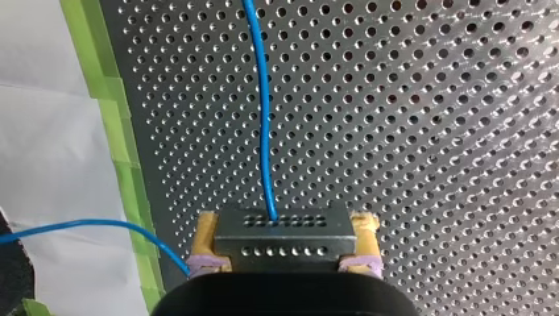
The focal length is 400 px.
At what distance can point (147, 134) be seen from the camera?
0.473 meters

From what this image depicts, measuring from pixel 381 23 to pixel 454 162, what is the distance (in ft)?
0.489

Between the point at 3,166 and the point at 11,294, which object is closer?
the point at 3,166

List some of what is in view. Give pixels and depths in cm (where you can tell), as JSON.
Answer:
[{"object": "grey connector", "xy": [282, 238], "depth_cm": 11.1}, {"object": "blue cable", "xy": [265, 112]}]

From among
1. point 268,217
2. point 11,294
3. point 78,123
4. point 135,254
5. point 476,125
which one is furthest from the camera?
point 11,294

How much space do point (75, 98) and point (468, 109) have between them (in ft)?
1.427

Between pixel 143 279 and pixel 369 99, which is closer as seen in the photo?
pixel 369 99

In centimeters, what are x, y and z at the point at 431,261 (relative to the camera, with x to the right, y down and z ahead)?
(16.7, 10.2, 44.1)

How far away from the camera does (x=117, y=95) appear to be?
459 millimetres

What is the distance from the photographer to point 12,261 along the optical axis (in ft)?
2.300

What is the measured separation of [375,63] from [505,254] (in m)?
0.240

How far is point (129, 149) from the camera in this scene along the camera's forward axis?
49.2 cm

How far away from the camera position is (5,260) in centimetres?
69.2

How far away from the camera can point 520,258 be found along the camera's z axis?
40.8cm

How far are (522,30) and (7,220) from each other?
0.784m

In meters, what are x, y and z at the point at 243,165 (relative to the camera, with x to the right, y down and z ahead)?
(-0.044, -0.004, 0.457)

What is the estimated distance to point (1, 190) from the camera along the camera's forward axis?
2.096 ft

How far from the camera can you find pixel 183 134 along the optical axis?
0.457 m
